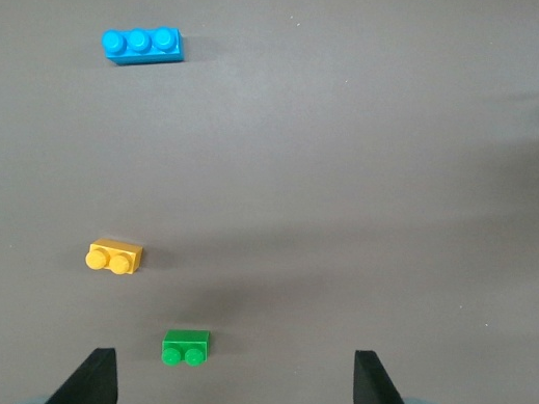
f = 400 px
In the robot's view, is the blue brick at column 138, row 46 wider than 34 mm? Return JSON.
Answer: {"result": true}
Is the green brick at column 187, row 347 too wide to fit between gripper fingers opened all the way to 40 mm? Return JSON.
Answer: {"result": true}
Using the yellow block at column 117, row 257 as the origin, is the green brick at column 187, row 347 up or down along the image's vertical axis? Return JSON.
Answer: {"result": "down"}
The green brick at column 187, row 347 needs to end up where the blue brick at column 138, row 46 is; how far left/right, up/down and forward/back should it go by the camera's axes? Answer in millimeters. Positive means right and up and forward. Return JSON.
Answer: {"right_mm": -49, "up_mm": 400, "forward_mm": -67}
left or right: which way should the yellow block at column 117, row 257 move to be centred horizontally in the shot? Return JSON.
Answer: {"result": "right"}
